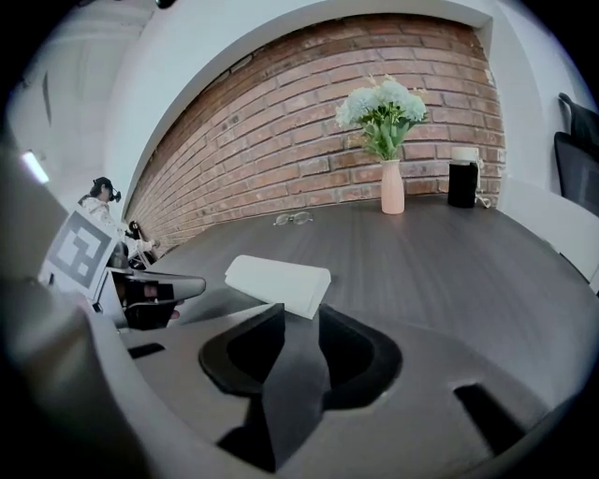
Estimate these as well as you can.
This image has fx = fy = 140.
(1) Give the depth of the spot at pixel (389, 169) relative to the camera. [centimeters] Answer in a sentence.
Solution: The distance from the camera to the spot at pixel (389, 169) is 27.9 cm.
(2) Give the depth of the spot at pixel (178, 236) relative to the camera. [centimeters] Answer in a sentence.
Solution: The distance from the camera to the spot at pixel (178, 236) is 107.2 cm.
(3) Give the depth of the spot at pixel (346, 192) relative to the camera. [centimeters] Answer in a sentence.
Solution: The distance from the camera to the spot at pixel (346, 192) is 47.5 cm.
(4) Give the depth of the spot at pixel (334, 326) relative to the camera. [centimeters] Answer in a sentence.
Solution: The distance from the camera to the spot at pixel (334, 326) is 7.7 cm.
(5) Give the depth of the spot at pixel (379, 115) relative to the camera. [centimeters] Answer in a sentence.
Solution: The distance from the camera to the spot at pixel (379, 115) is 19.8 cm.
(6) Give the depth of the spot at pixel (362, 306) relative to the camera. [centimeters] Answer in a sentence.
Solution: The distance from the camera to the spot at pixel (362, 306) is 13.5 cm.
(7) How far away does the spot at pixel (296, 362) sit from the point where this was shot, in centimeters? Answer in a sentence.
Solution: In this image, the depth of the spot at pixel (296, 362) is roughly 9.9 cm.
